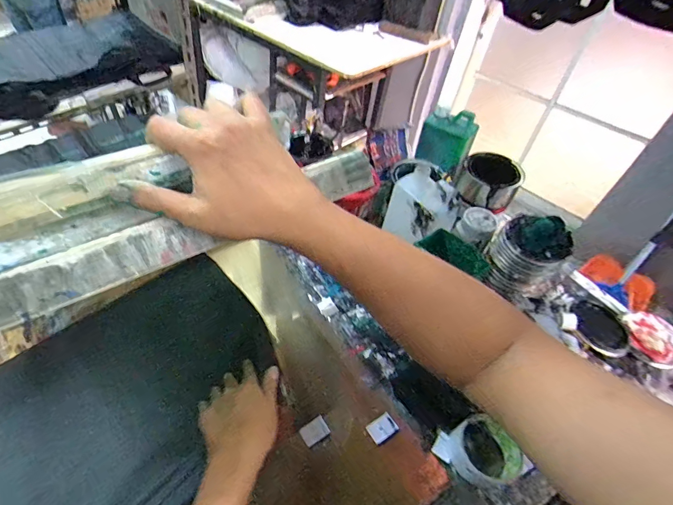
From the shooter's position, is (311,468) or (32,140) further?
(32,140)

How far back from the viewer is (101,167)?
0.876ft

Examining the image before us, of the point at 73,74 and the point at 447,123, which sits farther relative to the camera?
the point at 73,74

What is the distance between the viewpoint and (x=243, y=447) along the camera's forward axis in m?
0.422

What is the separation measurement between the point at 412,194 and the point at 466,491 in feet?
1.378

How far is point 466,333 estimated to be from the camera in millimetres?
333

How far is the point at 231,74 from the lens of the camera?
2.352 metres

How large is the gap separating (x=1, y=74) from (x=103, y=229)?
1192 millimetres

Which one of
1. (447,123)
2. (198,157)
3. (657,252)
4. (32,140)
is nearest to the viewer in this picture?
(198,157)

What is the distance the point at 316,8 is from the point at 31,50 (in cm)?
124.1

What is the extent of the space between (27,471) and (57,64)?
1184 millimetres

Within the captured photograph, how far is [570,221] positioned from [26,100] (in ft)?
8.343

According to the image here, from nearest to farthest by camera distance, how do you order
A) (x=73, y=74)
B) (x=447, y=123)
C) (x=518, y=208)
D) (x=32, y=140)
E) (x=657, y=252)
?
(x=447, y=123), (x=73, y=74), (x=32, y=140), (x=657, y=252), (x=518, y=208)

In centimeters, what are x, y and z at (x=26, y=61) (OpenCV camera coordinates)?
(-97.9, -60.4, 110.5)

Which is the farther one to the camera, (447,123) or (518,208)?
(518,208)

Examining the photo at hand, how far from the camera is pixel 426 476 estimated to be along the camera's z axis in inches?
21.70

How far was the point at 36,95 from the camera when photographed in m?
0.990

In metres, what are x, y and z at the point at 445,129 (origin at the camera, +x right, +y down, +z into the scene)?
(0.204, -0.237, 0.772)

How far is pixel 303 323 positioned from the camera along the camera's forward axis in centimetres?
67.7

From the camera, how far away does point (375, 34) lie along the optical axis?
1859 millimetres

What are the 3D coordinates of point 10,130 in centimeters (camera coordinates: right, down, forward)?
(-87.6, -32.6, 93.4)

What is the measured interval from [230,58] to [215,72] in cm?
17.1

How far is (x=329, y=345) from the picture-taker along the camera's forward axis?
66.3 cm
